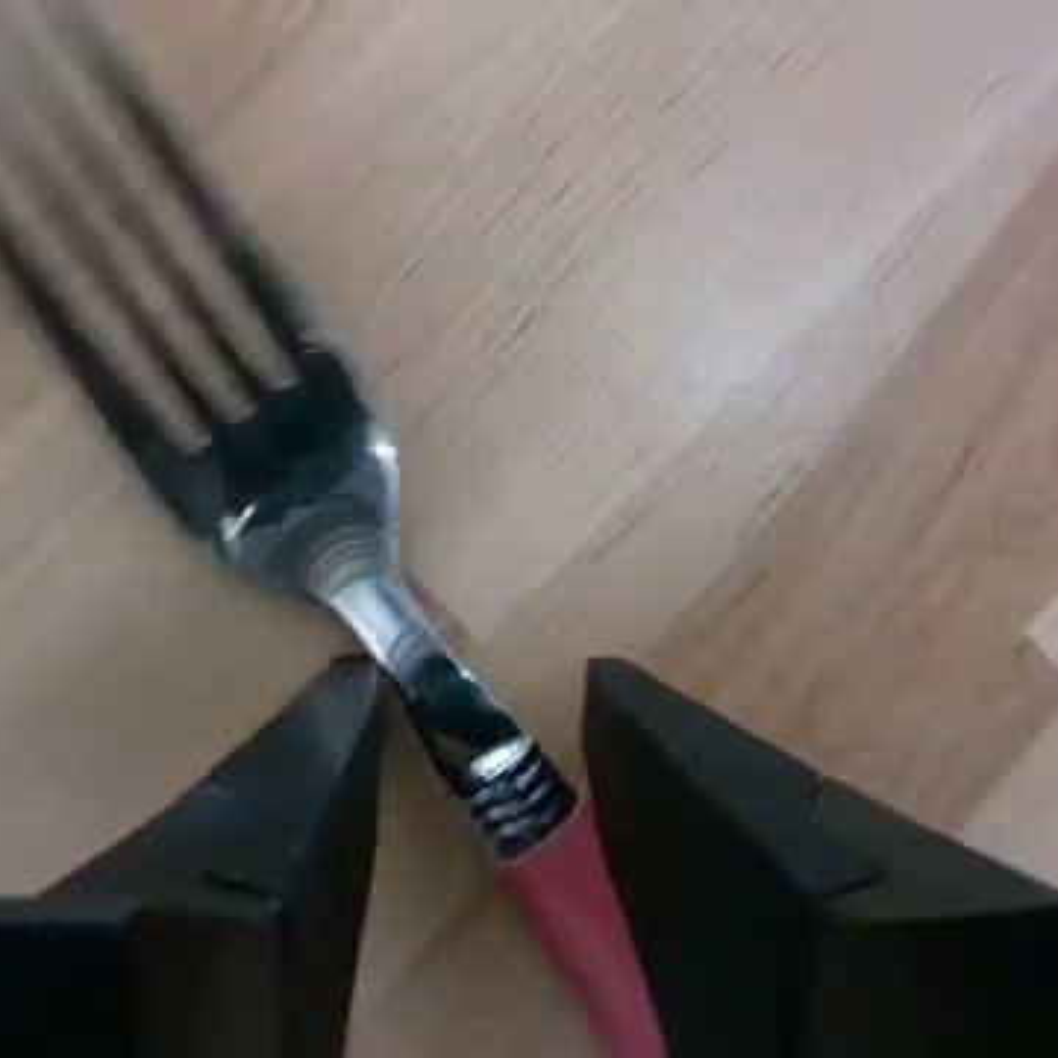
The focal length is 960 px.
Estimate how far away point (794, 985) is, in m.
0.062
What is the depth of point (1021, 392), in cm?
10.8
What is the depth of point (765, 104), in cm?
10.7
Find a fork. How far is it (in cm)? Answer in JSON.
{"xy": [168, 312], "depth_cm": 10.4}
